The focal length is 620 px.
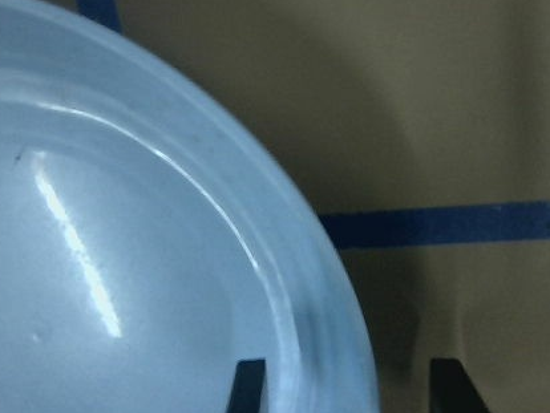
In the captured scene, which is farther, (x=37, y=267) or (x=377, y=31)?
(x=37, y=267)

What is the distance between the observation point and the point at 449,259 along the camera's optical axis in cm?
15.1

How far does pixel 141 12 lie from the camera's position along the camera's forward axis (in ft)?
0.48

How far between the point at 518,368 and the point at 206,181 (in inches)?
3.65

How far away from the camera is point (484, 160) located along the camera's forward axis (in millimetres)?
141

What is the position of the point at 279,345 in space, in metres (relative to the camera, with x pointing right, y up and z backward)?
(0.001, -0.037, -0.167)

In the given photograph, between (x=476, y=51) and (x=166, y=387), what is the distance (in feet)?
0.41

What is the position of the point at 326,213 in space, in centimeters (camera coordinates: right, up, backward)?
(1.3, -0.2, -15.4)

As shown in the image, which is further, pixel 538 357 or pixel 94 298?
pixel 94 298

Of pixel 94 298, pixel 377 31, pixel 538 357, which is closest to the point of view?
pixel 377 31

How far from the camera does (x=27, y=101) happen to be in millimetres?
158

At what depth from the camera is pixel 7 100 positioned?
159 mm

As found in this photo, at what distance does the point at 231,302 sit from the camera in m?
0.17

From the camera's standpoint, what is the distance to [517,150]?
0.454 ft

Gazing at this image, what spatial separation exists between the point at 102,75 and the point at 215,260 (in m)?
0.06

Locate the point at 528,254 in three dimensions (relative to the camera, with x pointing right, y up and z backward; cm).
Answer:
(6.1, -1.2, -14.7)

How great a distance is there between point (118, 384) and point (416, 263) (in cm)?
9.5

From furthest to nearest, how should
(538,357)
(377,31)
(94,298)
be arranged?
(94,298) > (538,357) > (377,31)

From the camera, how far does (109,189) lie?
0.16m

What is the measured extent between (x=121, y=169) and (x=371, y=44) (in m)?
0.07

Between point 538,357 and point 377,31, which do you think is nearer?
point 377,31

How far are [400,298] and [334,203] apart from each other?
0.03 metres

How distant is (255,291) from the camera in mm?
164
